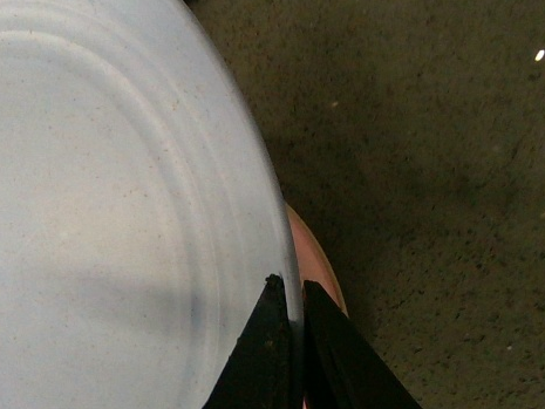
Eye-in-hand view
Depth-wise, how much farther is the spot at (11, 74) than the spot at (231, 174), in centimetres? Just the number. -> 3
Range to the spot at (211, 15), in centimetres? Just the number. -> 33
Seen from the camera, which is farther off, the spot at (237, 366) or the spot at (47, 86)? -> spot at (47, 86)
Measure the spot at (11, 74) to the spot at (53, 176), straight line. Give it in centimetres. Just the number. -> 4
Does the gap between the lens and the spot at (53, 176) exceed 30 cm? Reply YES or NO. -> NO
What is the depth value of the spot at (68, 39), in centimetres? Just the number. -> 13
